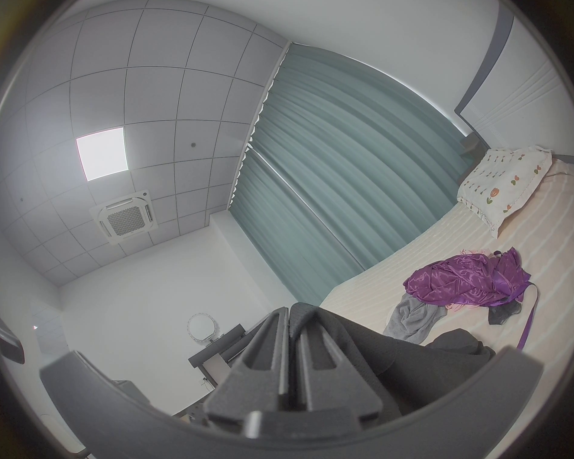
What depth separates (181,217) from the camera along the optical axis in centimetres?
264.5

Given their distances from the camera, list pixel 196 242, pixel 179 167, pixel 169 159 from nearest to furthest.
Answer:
pixel 169 159
pixel 179 167
pixel 196 242

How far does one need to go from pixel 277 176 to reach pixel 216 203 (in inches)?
63.34

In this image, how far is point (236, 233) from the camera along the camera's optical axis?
10.515 ft

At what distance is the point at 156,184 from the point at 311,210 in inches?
87.83

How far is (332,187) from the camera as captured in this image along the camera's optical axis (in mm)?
1714

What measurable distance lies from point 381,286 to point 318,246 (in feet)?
4.171

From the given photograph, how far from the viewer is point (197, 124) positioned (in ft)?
5.207

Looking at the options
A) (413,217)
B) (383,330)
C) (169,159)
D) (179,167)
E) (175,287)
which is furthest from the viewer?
(175,287)

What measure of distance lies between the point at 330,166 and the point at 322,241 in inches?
37.85

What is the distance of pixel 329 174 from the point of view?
5.537ft

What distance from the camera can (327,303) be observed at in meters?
1.420

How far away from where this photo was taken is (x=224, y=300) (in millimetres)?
2641

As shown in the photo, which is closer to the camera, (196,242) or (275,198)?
(275,198)

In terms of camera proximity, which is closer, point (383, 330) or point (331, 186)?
point (383, 330)

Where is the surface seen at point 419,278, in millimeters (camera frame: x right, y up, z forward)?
(459, -171, 429)

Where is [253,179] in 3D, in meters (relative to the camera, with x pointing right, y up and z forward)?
(-0.566, 0.852, 2.570)

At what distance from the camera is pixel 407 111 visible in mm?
963

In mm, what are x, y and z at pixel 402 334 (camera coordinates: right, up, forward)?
(365, -333, 365)

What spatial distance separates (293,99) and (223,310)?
3448mm

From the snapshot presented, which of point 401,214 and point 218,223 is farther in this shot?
point 218,223

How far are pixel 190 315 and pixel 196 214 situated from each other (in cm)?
191.0

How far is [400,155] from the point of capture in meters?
1.151
